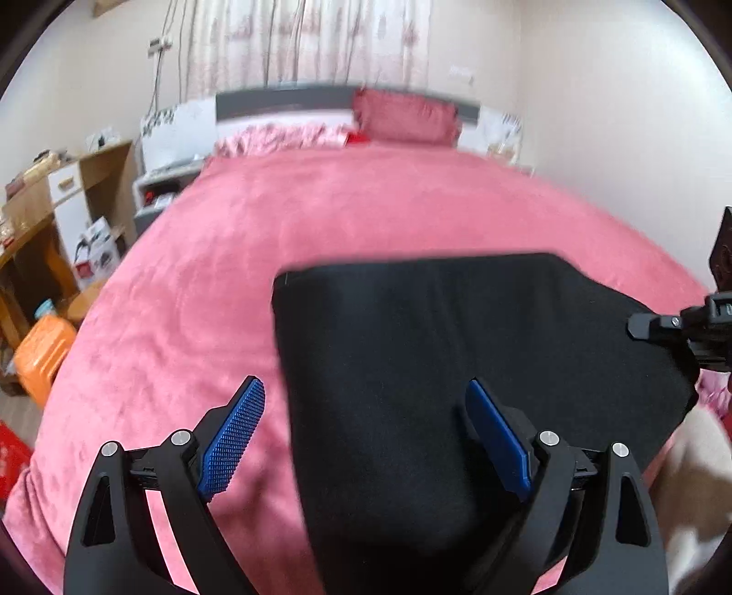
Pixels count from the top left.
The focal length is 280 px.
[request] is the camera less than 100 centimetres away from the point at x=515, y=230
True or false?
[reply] True.
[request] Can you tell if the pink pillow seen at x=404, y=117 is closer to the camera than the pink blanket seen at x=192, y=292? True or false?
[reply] False.
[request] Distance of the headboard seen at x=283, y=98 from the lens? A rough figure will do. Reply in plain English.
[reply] Close to 140 centimetres.
